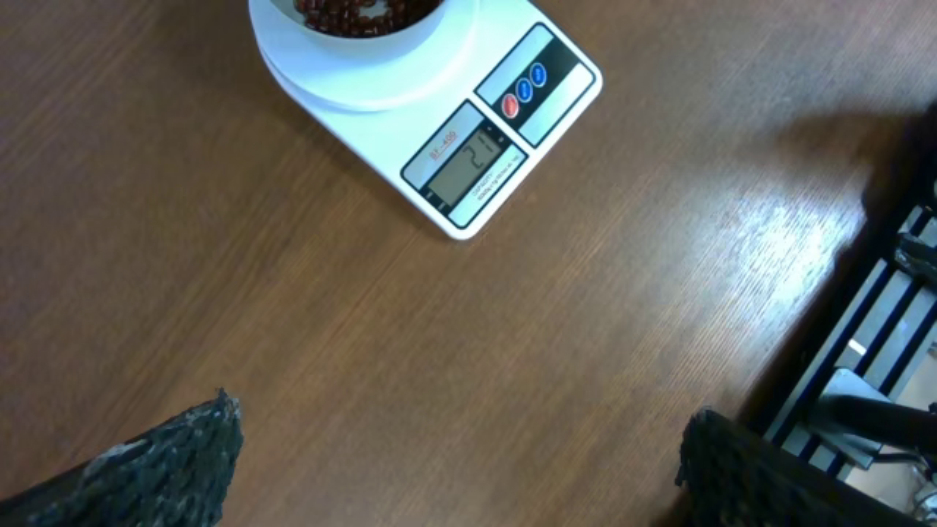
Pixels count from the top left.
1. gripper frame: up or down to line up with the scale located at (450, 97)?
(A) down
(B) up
B
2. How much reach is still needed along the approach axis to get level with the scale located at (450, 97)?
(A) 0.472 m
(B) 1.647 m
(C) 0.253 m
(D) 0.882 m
C
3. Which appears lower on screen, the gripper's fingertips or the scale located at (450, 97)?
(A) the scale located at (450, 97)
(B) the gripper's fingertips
B
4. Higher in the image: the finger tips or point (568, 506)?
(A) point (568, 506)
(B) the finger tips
B
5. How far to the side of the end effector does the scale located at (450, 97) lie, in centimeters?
Left by 1.2 cm.
